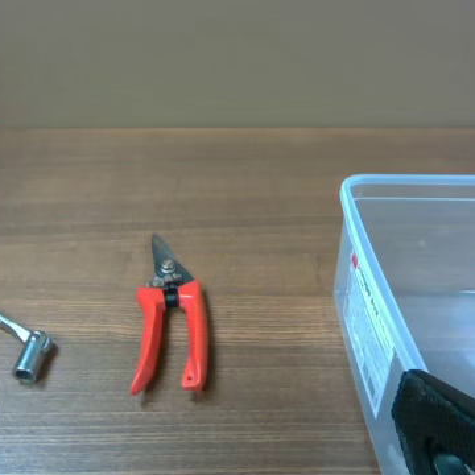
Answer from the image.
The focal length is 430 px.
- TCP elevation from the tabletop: 161 millimeters.
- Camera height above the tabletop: 246 millimeters.
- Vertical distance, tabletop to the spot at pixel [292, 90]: 50 millimeters.
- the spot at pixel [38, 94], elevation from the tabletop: 49 millimeters.
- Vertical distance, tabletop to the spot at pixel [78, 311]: 0 millimeters.
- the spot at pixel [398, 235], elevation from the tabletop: 62 millimeters.
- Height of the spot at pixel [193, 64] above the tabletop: 86 millimeters.
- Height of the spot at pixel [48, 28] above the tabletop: 135 millimeters.
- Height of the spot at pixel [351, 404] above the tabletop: 0 millimeters.
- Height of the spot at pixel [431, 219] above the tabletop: 75 millimeters.
